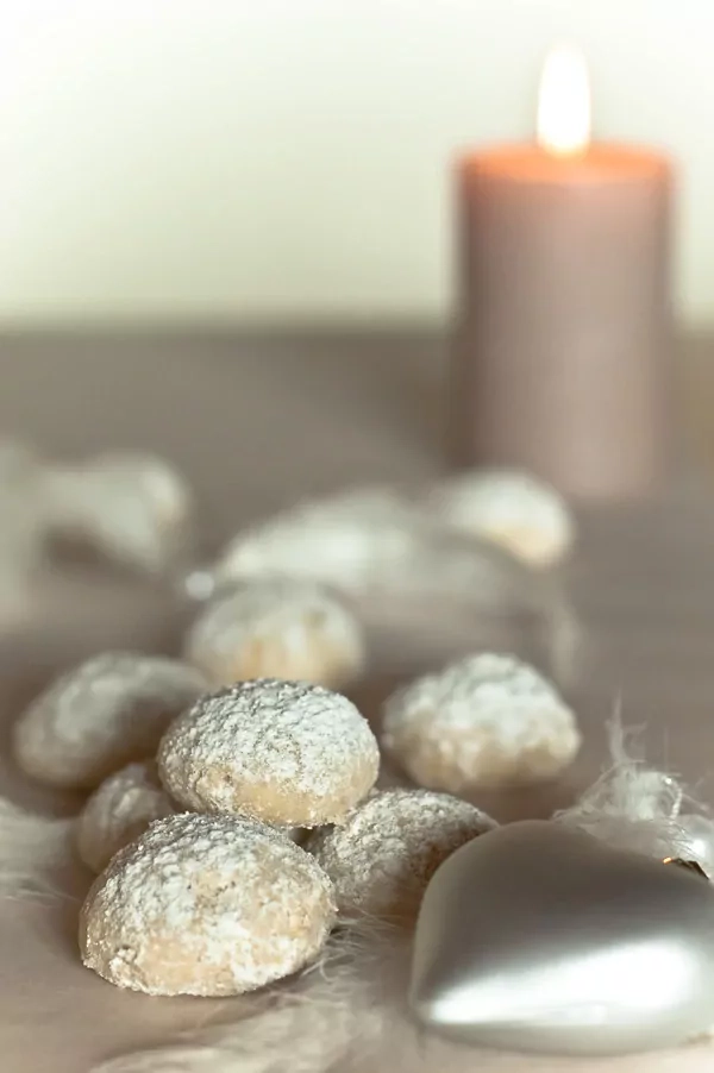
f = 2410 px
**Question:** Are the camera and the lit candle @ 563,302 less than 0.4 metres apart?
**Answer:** no

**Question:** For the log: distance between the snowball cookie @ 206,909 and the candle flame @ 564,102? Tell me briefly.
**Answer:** About 0.260 metres.

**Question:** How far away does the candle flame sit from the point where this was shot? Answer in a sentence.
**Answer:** The camera is 0.557 metres from the candle flame.

